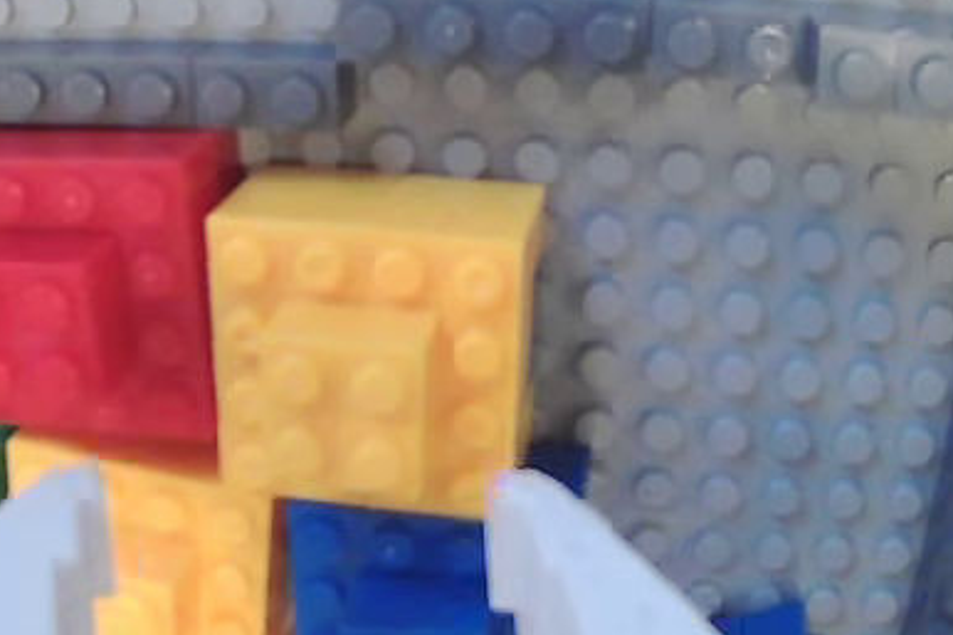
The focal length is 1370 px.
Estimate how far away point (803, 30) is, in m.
0.131
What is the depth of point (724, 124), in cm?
14.8
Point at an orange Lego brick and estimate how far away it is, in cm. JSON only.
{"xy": [371, 295], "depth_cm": 13.8}
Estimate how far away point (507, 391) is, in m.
0.138
